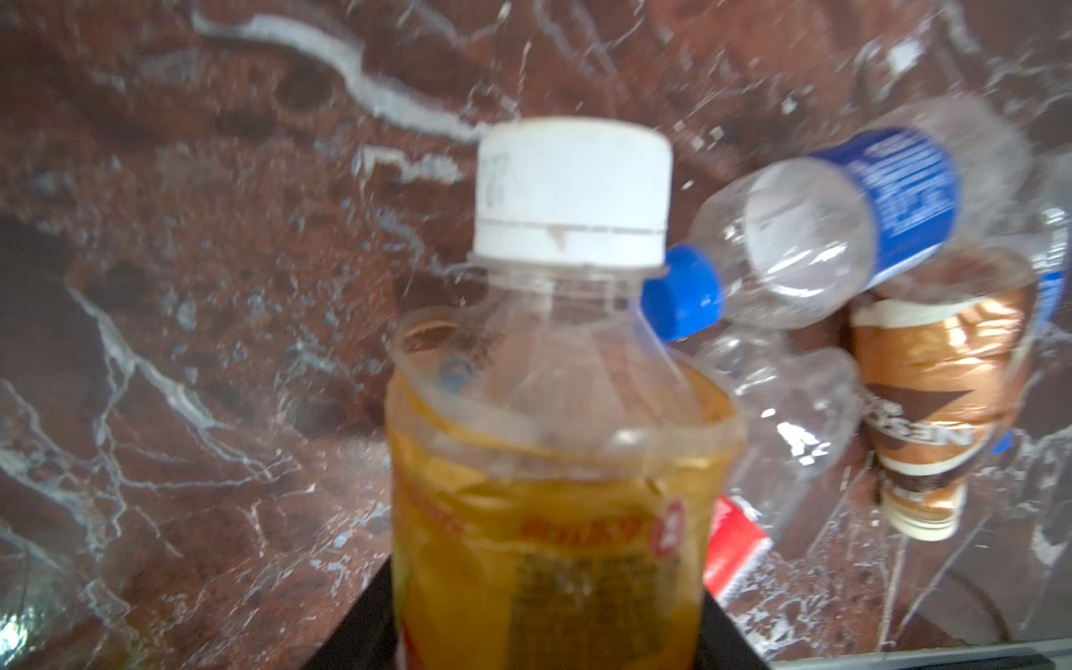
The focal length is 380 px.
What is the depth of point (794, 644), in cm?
24.7
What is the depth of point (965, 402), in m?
0.168
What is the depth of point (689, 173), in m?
0.169
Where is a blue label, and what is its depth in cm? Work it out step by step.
Position in the image: (902, 171)
Opposite edges: (870, 130), (926, 259)
Apparent span = sqrt((926 - 870)**2 + (259 - 130)**2) = 141 px
Physical span ~ 4.9 cm
Distance from the camera = focal length * physical span / apparent span = 380 * 4.9 / 141 = 13.2 cm
